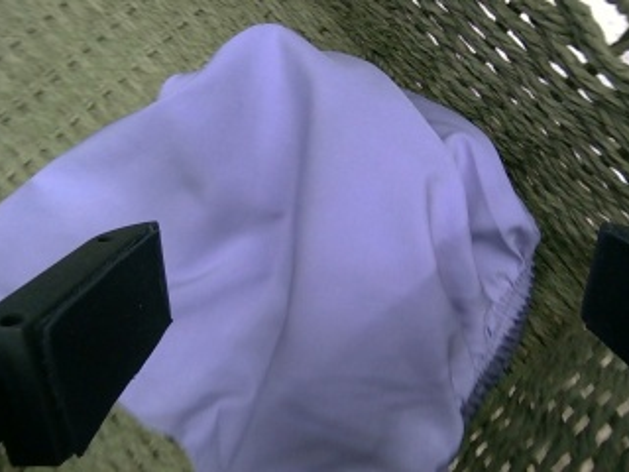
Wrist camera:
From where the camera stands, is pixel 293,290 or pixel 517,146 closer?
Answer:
pixel 293,290
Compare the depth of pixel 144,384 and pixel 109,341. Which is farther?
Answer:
pixel 144,384
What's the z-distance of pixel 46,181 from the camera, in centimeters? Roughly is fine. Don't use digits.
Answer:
eighteen centimetres
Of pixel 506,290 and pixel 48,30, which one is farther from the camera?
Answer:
pixel 48,30
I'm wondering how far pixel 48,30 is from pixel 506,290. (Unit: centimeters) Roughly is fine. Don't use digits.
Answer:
twenty-six centimetres
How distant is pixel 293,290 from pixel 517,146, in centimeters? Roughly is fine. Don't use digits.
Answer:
eleven centimetres
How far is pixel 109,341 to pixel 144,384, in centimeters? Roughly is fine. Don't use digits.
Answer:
nine centimetres
